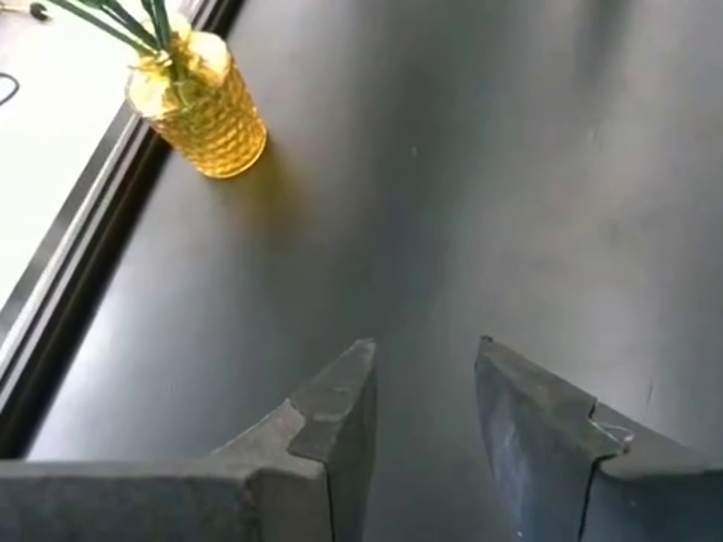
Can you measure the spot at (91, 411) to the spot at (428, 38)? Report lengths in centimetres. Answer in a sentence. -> Taking depth into account, the spot at (91, 411) and the spot at (428, 38) are 36.0 cm apart.
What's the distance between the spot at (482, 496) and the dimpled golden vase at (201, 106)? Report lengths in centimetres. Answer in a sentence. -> From the spot at (482, 496) to the dimpled golden vase at (201, 106) it is 28.1 cm.
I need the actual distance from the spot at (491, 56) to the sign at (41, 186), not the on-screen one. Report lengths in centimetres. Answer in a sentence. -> There isn't a sign in this view.
